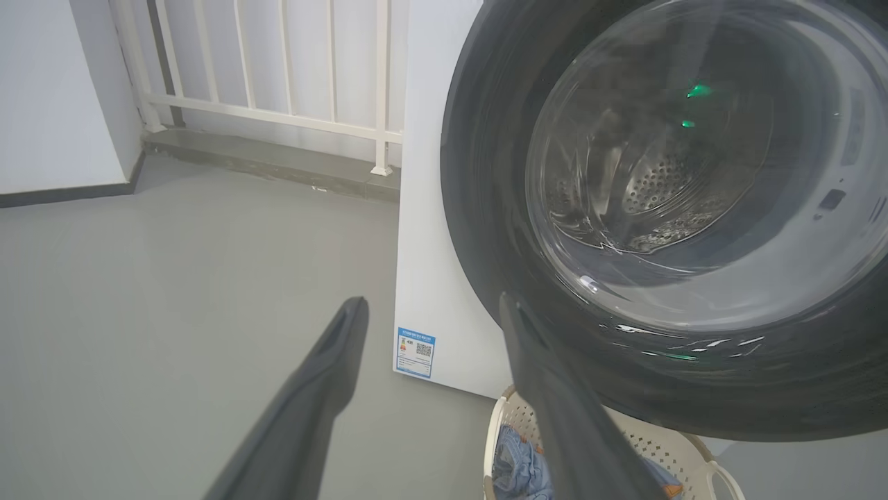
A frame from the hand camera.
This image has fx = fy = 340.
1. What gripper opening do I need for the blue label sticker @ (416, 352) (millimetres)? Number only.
71
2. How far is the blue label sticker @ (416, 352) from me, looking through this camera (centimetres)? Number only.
60.1
